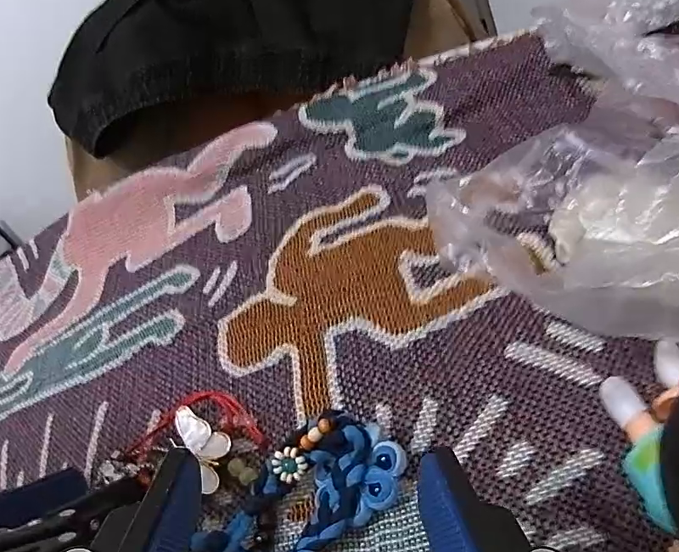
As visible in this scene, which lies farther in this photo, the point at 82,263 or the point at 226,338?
the point at 82,263

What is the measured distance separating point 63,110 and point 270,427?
20.52 inches

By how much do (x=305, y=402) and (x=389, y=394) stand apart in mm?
38

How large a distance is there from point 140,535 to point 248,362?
180mm

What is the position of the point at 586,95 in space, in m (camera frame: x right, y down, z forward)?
(0.163, -0.122, 0.304)

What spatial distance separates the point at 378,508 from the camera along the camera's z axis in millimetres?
173

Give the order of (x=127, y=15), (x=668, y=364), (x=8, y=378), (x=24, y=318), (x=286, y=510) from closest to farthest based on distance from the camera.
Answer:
(x=668, y=364)
(x=286, y=510)
(x=8, y=378)
(x=24, y=318)
(x=127, y=15)

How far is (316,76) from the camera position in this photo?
0.525 m

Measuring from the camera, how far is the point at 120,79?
1.735 ft

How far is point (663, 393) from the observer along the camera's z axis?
154 millimetres

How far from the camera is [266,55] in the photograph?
0.542 m

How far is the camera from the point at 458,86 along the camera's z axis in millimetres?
348

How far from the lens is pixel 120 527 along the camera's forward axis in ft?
0.271

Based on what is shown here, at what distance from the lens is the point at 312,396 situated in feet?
0.751

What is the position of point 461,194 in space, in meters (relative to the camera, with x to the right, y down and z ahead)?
(0.056, -0.038, 0.236)

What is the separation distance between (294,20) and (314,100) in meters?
0.184

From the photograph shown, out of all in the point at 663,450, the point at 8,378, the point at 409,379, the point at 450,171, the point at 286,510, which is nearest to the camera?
the point at 663,450

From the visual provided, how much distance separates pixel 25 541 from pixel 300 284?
0.187 m

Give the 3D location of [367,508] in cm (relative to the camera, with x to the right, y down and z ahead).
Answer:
(1.1, 8.3, 17.4)

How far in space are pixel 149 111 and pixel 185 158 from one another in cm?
21.7

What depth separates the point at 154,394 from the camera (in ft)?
0.883

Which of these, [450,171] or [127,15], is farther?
[127,15]

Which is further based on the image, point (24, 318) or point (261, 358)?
point (24, 318)
